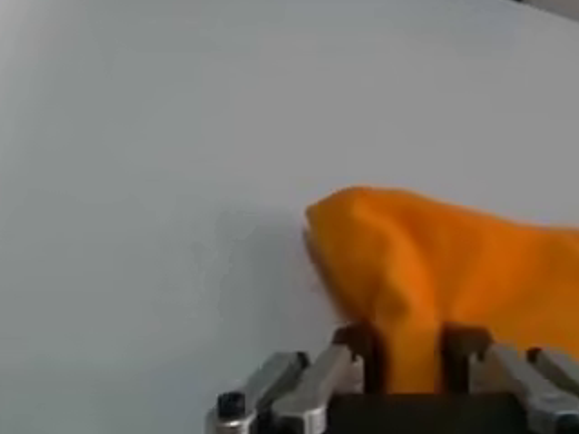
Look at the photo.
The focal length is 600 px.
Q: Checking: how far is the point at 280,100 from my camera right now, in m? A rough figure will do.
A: about 0.33 meters
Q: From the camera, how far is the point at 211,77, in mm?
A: about 330 millimeters
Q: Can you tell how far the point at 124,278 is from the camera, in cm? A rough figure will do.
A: about 22 centimeters
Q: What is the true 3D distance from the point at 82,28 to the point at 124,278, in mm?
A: about 167 millimeters
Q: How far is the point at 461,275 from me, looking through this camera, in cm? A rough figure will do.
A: about 25 centimeters
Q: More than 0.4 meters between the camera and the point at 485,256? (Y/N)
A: N
